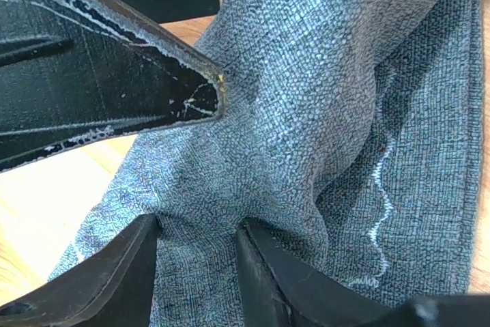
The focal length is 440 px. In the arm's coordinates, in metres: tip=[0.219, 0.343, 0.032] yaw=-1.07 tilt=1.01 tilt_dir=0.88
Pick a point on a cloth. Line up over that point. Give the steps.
Cloth: at (337, 156)
Where the gripper would land: (197, 228)
Error right in the picture ≈ 0.046 m
Error up in the picture ≈ 0.023 m
Picture right, in the arm's axes = (cos(yaw), sin(yaw)) = (cos(-1.07), sin(-1.07)) = (0.480, -0.877)
Picture up, in the arm's axes = (-sin(yaw), cos(yaw)) = (0.877, 0.480)
Move = error right × picture right + error up × picture up = 0.046 × (0.480, -0.877) + 0.023 × (0.877, 0.480) = (0.042, -0.029) m
Goal = tip + move = (0.219, 0.343) + (0.042, -0.029) = (0.261, 0.314) m
Length of the move = √(0.042² + (-0.029)²) = 0.051 m
Lined up already (within 0.02 m)? 0.051 ≥ 0.02, so no
